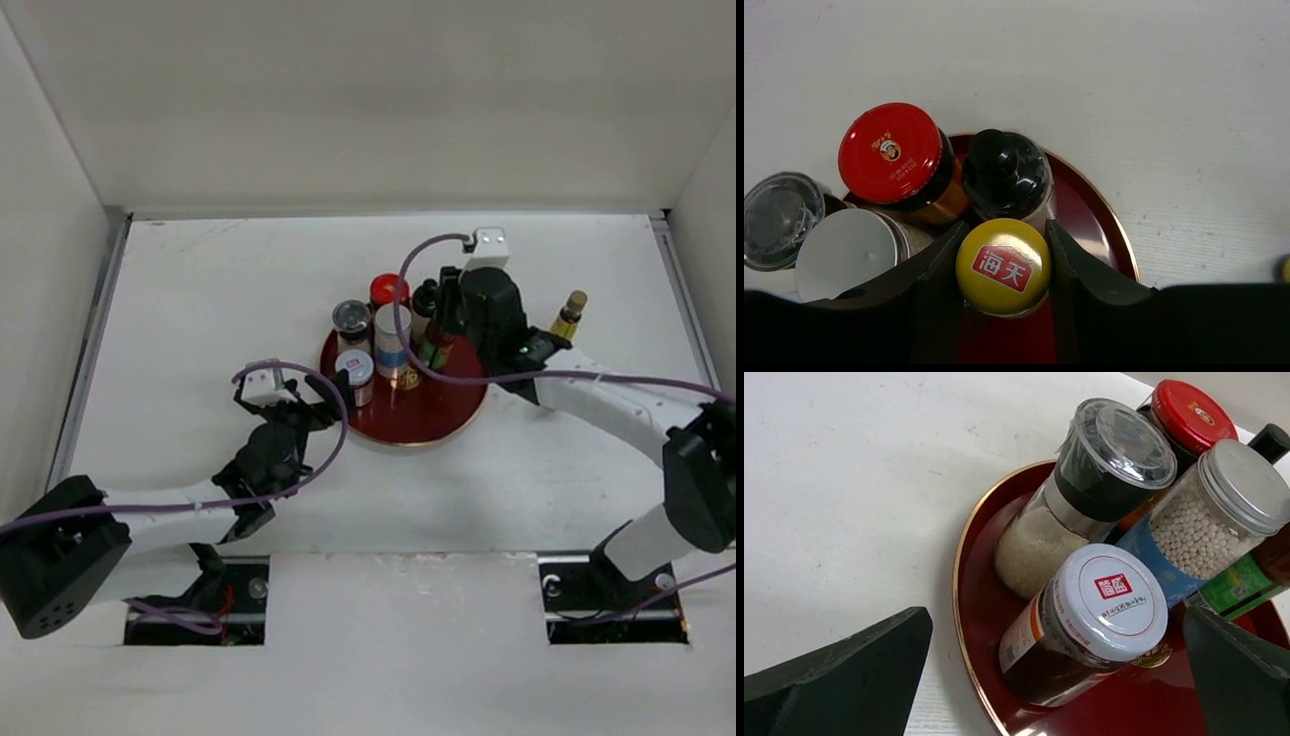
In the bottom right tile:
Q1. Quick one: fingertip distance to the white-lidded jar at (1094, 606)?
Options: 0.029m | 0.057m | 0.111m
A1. 0.057m

